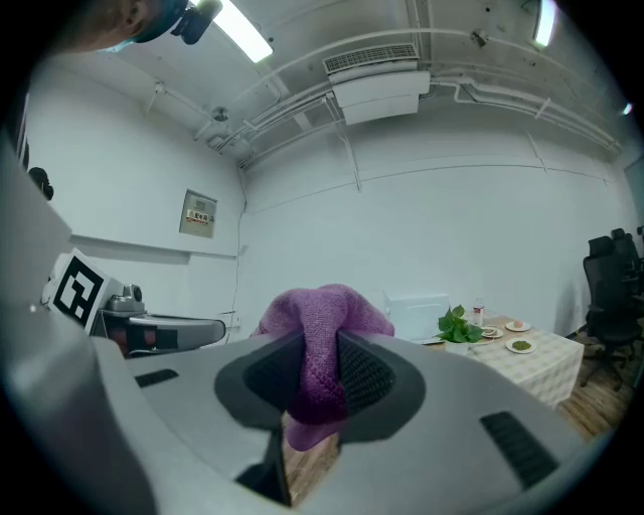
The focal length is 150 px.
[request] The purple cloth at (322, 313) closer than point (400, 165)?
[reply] Yes
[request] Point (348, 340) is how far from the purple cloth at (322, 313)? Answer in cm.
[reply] 2.5 centimetres
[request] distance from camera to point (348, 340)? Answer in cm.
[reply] 8.7 centimetres
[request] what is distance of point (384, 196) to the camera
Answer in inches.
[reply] 56.7 inches
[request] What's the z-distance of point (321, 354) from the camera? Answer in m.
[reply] 0.093 metres
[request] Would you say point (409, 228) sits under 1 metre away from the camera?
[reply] No
